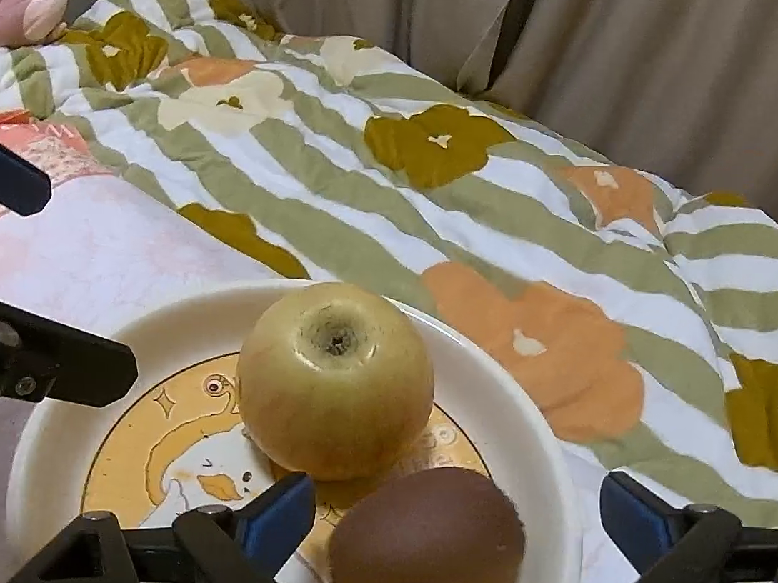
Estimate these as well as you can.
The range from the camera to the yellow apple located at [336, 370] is 6.6 inches.
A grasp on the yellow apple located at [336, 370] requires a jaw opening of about 2.7 inches.
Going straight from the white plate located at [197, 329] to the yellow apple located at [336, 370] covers 3.5 inches.
